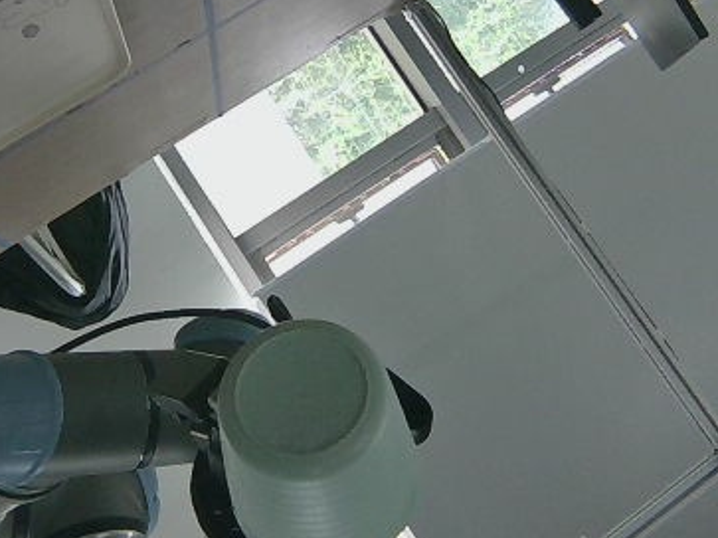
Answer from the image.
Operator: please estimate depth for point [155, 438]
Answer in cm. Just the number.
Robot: 58.8
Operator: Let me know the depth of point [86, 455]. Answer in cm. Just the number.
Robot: 56.2
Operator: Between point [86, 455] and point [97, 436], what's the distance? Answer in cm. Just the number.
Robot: 1.4
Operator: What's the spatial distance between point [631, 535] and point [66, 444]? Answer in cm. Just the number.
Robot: 129.5
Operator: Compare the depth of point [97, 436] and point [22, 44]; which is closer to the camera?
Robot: point [97, 436]
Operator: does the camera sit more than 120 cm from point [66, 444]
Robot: No
